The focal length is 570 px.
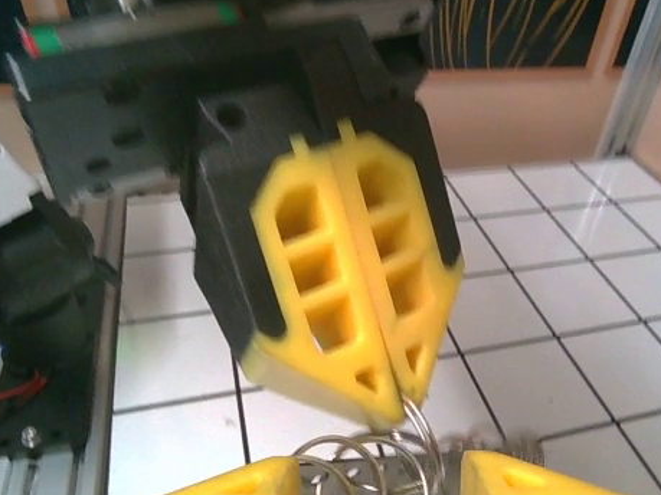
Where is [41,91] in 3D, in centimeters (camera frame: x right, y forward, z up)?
(-5.0, 10.3, 2.7)

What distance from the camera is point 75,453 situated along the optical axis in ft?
1.390

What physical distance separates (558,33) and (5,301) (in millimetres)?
717

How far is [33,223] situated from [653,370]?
52.6 cm

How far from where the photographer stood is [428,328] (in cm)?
12.6

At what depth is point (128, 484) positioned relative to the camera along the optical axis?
406 mm

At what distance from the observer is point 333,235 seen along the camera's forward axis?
0.118 meters

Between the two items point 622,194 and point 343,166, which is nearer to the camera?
point 343,166

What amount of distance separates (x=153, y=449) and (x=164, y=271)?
20.8cm

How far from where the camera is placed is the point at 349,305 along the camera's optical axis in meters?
0.119

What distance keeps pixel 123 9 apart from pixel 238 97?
0.031 meters

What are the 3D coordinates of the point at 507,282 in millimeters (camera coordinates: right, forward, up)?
(188, 590, -37)

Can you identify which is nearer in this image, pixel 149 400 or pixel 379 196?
pixel 379 196

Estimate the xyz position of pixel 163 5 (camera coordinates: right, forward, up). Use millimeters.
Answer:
(-34, 120, 49)

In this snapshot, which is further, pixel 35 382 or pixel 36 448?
pixel 35 382

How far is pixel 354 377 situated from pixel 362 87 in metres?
0.062

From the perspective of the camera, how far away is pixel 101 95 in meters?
0.108

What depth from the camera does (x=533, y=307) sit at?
56.1 centimetres

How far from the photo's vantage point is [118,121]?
0.385ft

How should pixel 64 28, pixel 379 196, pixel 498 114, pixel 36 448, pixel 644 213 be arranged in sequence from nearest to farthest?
pixel 64 28 < pixel 379 196 < pixel 36 448 < pixel 644 213 < pixel 498 114

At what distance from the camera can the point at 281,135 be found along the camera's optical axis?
0.382 feet

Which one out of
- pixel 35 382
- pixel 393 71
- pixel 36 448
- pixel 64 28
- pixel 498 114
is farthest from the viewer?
pixel 498 114

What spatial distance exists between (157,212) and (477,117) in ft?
1.481
